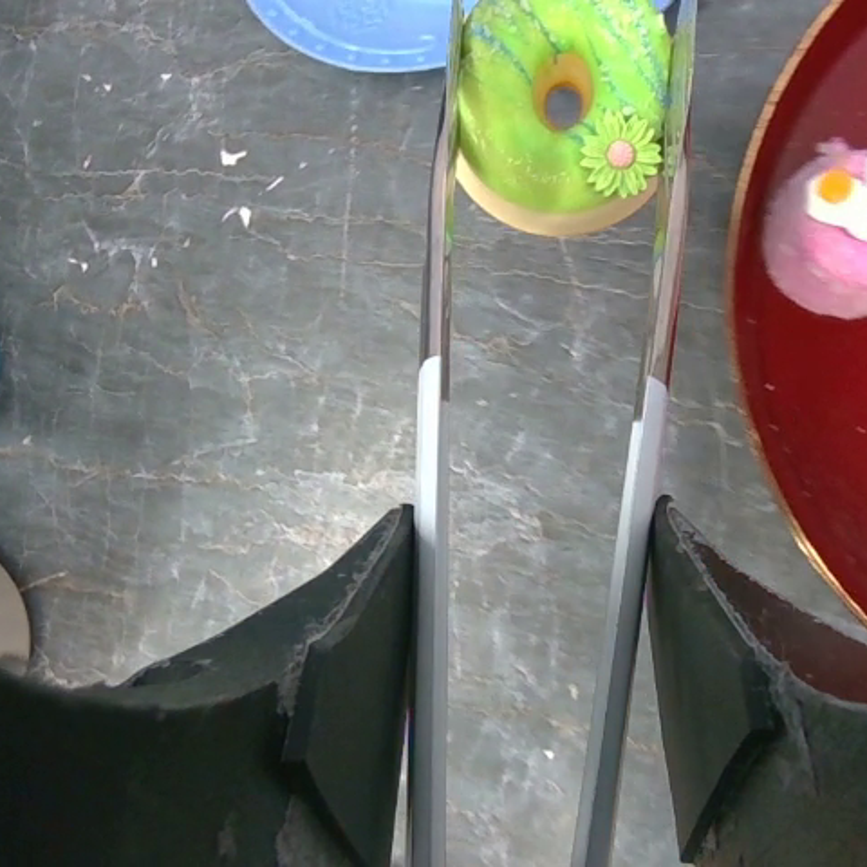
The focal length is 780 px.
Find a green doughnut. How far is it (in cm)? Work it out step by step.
Position in the image: (544, 46)
Opposite edges: (459, 106), (665, 106)
Apparent span = 665 - 459 = 206 px
Actual span: about 4.1 cm
Distance from the camera = focal length * actual span / apparent span = 780 * 4.1 / 206 = 15.5 cm
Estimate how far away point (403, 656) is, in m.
0.122
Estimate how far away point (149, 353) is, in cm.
31.0
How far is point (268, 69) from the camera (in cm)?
31.0
